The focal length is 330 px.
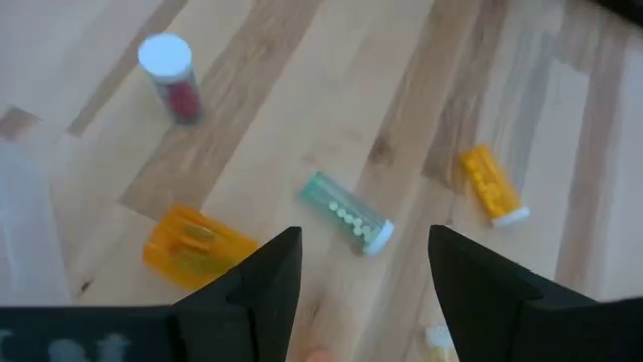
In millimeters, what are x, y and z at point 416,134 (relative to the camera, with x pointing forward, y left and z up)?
(267, -73, 40)

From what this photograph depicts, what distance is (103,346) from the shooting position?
0.038 m

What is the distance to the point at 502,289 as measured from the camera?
0.212 feet

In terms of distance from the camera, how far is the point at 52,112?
0.211 metres

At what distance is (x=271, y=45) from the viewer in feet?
0.857

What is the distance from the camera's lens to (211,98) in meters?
0.237

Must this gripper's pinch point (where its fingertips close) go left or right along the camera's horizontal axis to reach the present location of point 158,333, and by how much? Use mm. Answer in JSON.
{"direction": "left", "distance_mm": 31}

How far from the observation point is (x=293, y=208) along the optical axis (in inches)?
8.96

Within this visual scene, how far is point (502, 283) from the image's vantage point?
66 mm

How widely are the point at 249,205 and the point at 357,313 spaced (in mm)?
102

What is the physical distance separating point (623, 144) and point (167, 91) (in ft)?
1.311

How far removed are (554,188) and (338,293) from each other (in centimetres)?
21.1

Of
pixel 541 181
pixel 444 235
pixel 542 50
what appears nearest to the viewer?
pixel 444 235

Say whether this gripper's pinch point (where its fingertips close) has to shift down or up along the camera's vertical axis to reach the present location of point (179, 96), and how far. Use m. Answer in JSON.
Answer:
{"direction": "up", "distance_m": 0.070}

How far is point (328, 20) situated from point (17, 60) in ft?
0.735

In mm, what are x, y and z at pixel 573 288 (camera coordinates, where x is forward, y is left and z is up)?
(258, -196, -84)

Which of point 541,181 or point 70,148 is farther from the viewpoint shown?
point 541,181

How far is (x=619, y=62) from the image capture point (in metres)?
0.347

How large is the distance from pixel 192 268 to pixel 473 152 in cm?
22.1

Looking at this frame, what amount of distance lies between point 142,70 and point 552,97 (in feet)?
1.174

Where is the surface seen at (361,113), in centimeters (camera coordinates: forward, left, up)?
(26.1, -2.7, 5.6)

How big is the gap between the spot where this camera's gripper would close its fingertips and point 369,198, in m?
0.135

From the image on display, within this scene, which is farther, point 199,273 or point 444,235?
point 199,273

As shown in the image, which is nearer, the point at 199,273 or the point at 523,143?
the point at 199,273

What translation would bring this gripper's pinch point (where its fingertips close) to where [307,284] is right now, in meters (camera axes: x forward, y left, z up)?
(0.107, 0.023, -0.048)

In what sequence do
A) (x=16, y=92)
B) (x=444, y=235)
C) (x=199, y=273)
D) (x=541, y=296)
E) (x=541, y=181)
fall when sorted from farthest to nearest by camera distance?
(x=541, y=181), (x=16, y=92), (x=199, y=273), (x=444, y=235), (x=541, y=296)

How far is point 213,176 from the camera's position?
8.74 inches
